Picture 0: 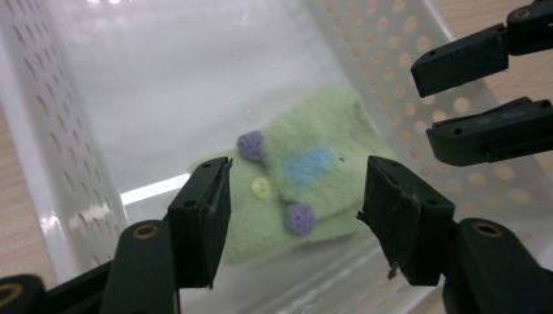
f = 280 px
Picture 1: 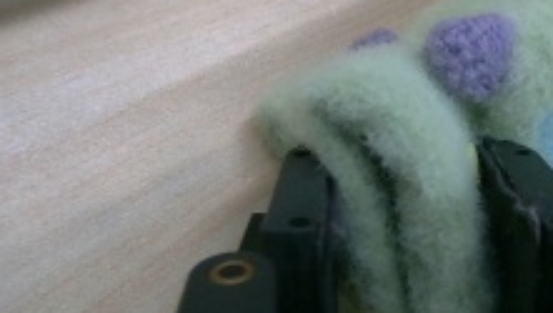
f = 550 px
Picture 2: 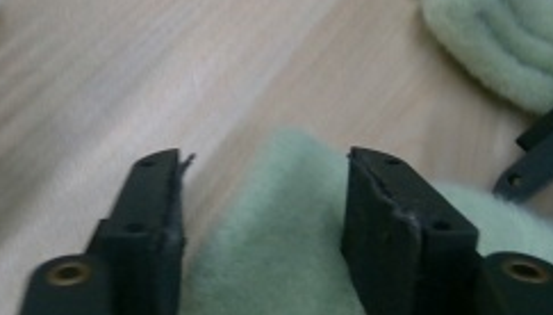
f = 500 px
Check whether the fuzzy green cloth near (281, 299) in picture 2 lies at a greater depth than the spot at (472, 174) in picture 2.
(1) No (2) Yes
(1)

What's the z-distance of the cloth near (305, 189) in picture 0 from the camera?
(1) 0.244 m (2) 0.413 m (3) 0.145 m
(3)

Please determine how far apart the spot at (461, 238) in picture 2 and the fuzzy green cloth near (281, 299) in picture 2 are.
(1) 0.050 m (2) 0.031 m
(1)

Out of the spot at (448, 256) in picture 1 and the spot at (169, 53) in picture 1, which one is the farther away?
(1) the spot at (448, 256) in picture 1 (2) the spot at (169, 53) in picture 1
(2)

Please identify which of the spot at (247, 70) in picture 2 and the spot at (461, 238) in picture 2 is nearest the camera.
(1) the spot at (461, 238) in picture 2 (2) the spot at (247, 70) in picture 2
(1)

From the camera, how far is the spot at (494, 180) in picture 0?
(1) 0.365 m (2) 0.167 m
(2)

